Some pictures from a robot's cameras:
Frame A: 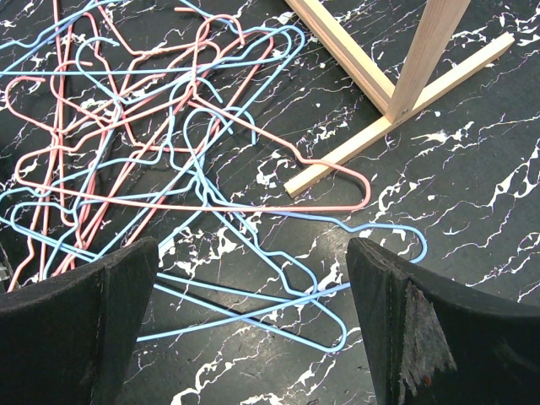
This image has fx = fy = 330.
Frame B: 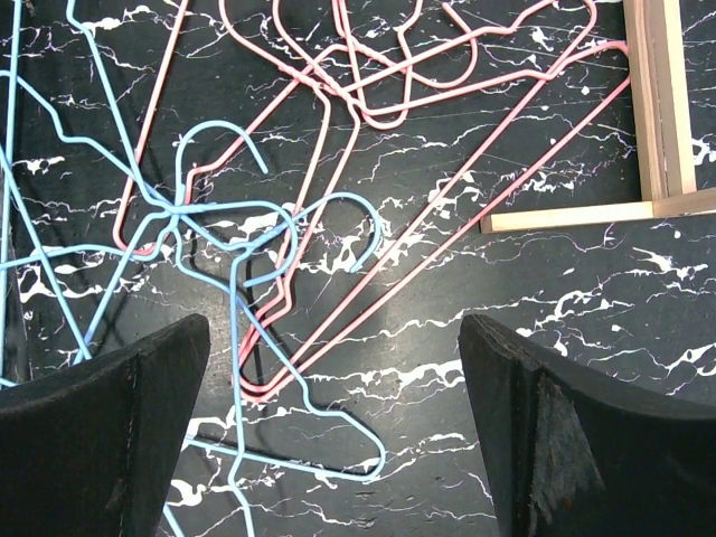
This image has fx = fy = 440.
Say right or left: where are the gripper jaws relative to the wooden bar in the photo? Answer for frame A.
Left

